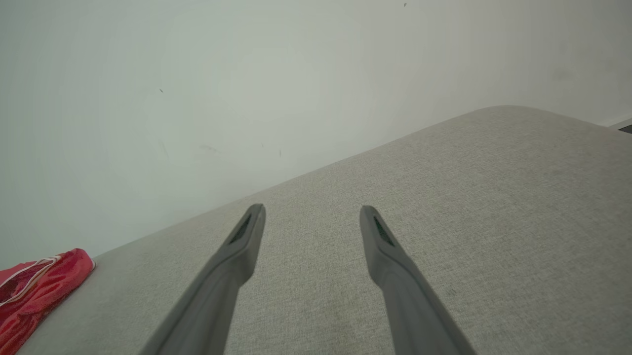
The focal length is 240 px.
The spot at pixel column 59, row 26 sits 47.9 centimeters from the camera.
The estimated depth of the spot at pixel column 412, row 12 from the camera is 49.8 centimeters.
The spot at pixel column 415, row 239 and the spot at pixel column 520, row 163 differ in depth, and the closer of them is the spot at pixel column 415, row 239.
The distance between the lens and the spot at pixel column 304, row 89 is 56.1 centimeters.
